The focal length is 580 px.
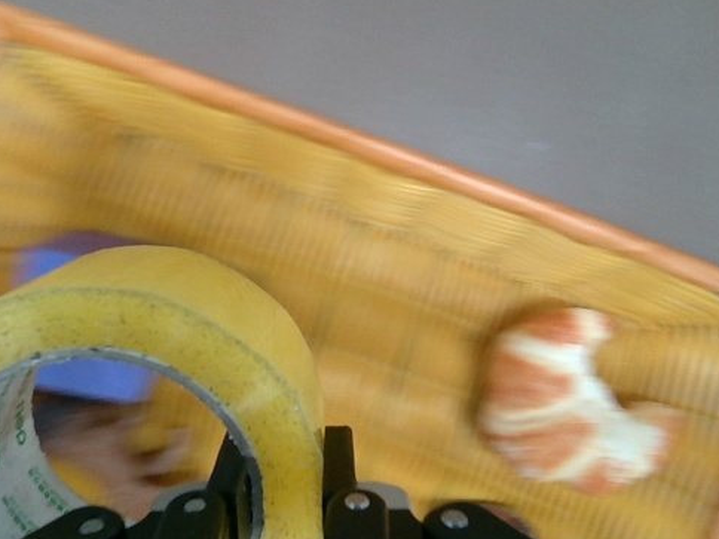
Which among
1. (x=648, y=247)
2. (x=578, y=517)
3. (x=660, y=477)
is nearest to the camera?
(x=648, y=247)

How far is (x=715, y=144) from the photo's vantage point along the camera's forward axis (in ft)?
1.046

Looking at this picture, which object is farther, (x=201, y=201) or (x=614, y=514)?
(x=614, y=514)

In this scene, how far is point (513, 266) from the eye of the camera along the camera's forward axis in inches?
11.95

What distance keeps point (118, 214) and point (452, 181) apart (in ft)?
0.576

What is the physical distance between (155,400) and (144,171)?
0.412 feet

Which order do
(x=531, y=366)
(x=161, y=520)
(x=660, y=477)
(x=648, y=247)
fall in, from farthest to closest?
(x=660, y=477) > (x=531, y=366) > (x=648, y=247) > (x=161, y=520)

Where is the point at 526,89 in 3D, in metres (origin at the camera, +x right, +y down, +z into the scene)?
(0.089, -0.097, 0.308)

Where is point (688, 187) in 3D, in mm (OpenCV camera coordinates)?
(180, -45, 322)

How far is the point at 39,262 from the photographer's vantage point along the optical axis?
0.241m

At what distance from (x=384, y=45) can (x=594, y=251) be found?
149mm

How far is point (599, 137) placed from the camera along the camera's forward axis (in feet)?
1.032

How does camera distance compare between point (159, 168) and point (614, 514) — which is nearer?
point (159, 168)

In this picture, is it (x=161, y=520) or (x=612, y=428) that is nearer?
(x=161, y=520)

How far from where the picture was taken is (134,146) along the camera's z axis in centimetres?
28.9

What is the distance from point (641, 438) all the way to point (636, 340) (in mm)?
53

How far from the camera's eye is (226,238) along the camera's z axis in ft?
0.994

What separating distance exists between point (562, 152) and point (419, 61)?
92mm

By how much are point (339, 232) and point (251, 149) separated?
70mm

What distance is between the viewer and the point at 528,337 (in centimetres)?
29.1

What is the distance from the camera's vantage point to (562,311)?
0.967 feet

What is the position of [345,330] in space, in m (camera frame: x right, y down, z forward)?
(-0.008, 0.033, 0.318)

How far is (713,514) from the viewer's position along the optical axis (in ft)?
0.945
